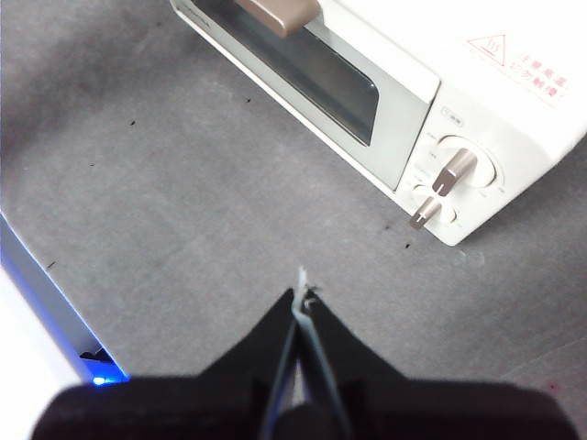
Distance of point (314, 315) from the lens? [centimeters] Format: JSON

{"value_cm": 10.9}

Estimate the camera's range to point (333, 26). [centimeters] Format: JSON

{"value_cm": 22.5}

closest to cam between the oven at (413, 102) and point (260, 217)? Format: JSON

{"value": "oven at (413, 102)"}

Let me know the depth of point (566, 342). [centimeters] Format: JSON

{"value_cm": 34.0}

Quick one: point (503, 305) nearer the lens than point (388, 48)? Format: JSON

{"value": false}

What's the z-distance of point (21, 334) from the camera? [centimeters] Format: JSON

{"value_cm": 37.0}

